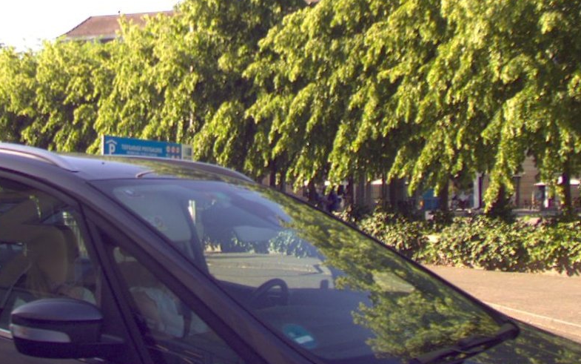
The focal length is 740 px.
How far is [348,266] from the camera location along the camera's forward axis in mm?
3282

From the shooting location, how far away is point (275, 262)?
3.48m

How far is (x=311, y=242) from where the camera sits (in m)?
3.25

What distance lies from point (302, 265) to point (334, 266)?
0.35 metres

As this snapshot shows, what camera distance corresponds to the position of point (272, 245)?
3.51 metres

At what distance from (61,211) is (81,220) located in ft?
0.28

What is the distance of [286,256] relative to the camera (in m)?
3.49

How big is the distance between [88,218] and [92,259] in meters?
1.68

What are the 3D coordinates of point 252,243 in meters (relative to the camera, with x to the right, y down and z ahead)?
(-0.18, 0.28, 3.47)

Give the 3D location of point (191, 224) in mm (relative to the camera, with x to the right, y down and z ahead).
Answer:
(-415, 172, 3067)

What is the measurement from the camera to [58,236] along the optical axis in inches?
165

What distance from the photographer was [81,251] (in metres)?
4.16

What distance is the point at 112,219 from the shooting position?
278 centimetres

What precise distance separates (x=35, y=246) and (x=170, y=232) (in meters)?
1.76

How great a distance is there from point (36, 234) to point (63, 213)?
7.16 ft

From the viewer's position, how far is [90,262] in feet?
13.7

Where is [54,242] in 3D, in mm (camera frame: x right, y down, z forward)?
(-1399, 351, 4239)

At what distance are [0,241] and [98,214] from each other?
0.52 meters
